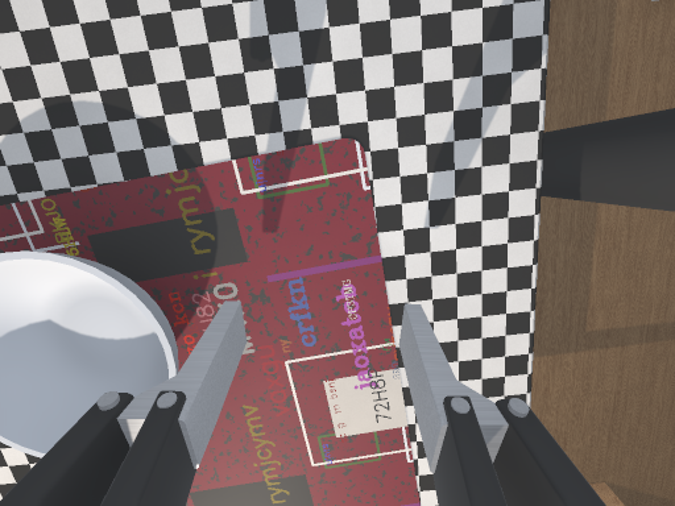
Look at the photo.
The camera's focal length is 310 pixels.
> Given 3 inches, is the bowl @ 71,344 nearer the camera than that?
No
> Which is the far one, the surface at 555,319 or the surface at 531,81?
The surface at 555,319
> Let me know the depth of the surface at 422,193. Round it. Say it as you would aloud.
Six inches
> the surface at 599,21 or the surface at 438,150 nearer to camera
The surface at 438,150
